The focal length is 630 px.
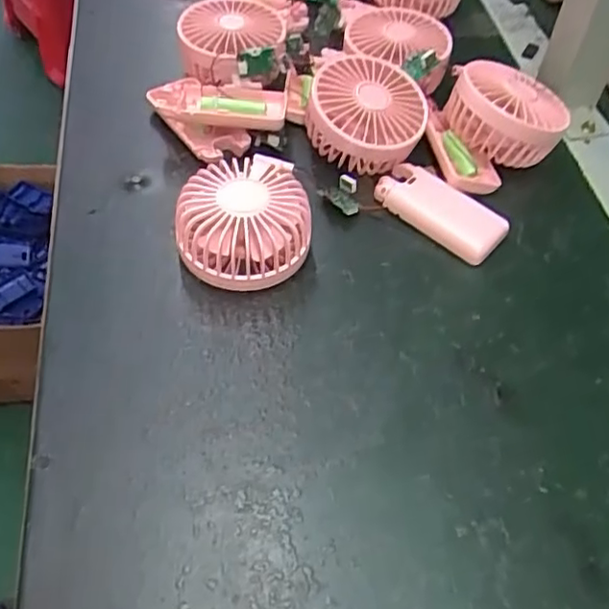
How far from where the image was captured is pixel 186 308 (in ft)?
1.314

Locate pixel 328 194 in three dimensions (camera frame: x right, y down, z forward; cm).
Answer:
(1.7, -8.0, 46.1)

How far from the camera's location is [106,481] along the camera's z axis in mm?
328

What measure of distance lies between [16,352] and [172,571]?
769 millimetres

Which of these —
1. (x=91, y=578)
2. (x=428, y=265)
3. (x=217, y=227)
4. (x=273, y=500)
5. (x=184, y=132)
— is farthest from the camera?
(x=184, y=132)

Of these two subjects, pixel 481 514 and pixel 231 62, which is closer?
pixel 481 514

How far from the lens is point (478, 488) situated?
1.117 ft

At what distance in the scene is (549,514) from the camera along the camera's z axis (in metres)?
0.338

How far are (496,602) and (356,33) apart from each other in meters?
0.454

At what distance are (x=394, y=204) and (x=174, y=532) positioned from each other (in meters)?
0.269

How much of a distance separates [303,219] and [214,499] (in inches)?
7.05

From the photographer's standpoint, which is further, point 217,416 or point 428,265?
point 428,265

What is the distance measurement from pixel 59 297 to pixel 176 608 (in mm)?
202

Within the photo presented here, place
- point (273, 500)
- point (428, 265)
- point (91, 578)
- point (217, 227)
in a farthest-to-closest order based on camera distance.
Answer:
point (428, 265)
point (217, 227)
point (273, 500)
point (91, 578)

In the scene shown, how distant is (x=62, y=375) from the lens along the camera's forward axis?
0.368 m

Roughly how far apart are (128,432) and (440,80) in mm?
394

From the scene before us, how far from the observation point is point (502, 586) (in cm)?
31.2

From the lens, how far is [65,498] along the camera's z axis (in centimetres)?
32.4

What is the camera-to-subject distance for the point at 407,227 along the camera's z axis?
457 mm

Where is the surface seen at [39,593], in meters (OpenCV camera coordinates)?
(-0.125, 0.136, 0.298)

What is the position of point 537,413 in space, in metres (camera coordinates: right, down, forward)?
(0.137, 0.064, 0.371)

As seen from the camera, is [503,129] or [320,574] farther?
[503,129]

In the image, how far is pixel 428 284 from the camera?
1.383 feet
